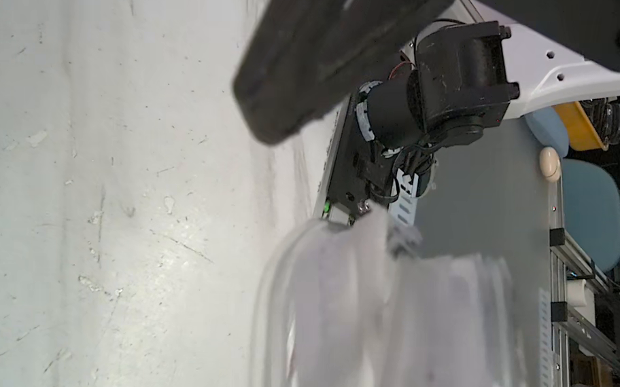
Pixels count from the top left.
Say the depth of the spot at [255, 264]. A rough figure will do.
It's roughly 14 inches from the lens.

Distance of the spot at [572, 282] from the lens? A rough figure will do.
Approximately 30 inches.

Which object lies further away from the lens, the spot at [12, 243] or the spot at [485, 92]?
The farther one is the spot at [485, 92].

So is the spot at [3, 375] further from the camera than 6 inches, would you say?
yep

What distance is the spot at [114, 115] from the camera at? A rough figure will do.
12 inches, roughly.

